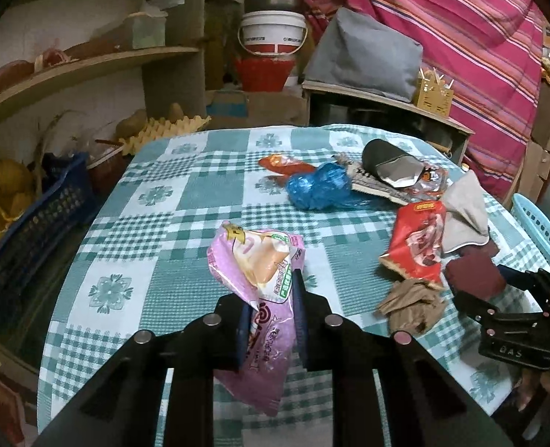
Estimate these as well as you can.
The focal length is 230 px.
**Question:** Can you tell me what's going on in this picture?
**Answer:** Black robot grippers reach over a cloth-covered table scattered with wrappers and crumpled bags, with one holding a piece of packaging, in a cluttered storage room.

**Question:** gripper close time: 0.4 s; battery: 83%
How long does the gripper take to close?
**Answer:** 0.4 s

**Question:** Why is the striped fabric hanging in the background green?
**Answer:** It's actually mostly pink, not green.

**Question:** Tell me which of the pink snack wrapper at <257, 252> and the orange wrapper at <283, 164> sits nearer to the lens.
**Answer:** the pink snack wrapper

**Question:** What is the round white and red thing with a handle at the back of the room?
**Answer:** It is a plastic bucket with a handle.

